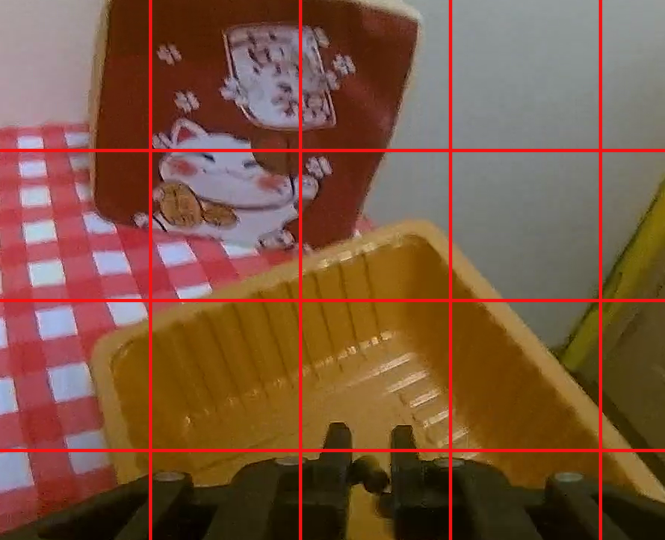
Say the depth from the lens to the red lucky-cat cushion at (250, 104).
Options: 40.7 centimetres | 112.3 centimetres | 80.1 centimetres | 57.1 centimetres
40.7 centimetres
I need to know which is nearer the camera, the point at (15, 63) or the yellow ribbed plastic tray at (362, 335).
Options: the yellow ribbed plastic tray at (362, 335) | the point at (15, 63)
the yellow ribbed plastic tray at (362, 335)
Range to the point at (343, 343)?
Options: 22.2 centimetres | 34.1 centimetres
34.1 centimetres
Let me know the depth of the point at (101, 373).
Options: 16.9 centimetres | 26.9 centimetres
26.9 centimetres
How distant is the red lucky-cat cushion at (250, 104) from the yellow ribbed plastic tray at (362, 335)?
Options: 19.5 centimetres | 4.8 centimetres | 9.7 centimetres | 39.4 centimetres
19.5 centimetres
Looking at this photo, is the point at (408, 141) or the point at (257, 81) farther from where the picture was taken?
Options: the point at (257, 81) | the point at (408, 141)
the point at (408, 141)
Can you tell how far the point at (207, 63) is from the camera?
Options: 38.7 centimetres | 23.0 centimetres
38.7 centimetres
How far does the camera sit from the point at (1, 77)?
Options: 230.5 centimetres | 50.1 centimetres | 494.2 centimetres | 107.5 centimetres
50.1 centimetres
